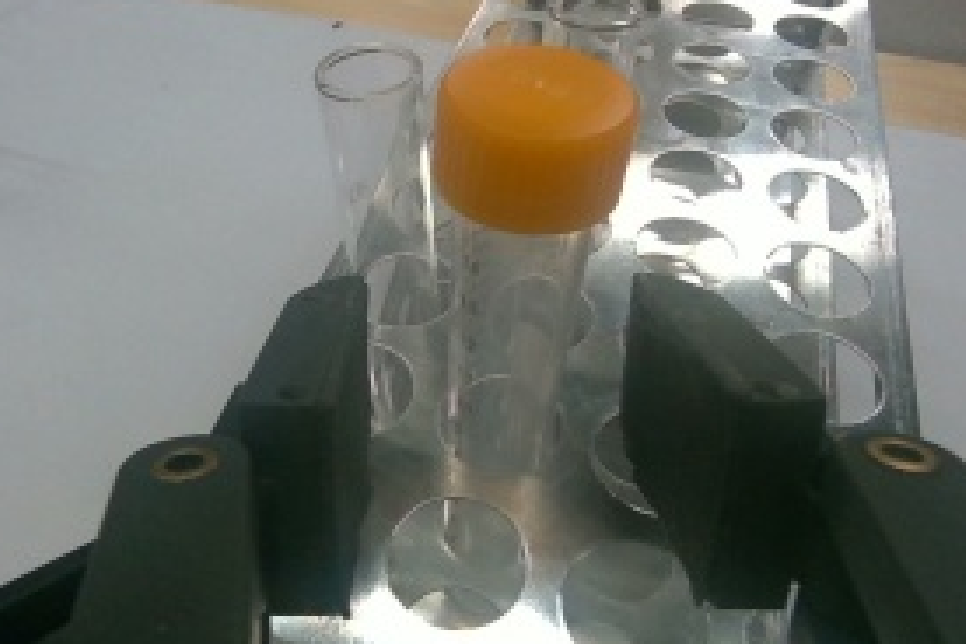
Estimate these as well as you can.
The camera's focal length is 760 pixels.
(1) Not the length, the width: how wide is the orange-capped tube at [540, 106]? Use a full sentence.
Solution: The orange-capped tube at [540, 106] has a width of 2.0 cm.
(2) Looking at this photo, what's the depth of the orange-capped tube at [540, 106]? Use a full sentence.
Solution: Seen from the camera, the orange-capped tube at [540, 106] lies at a depth of 7.5 cm.
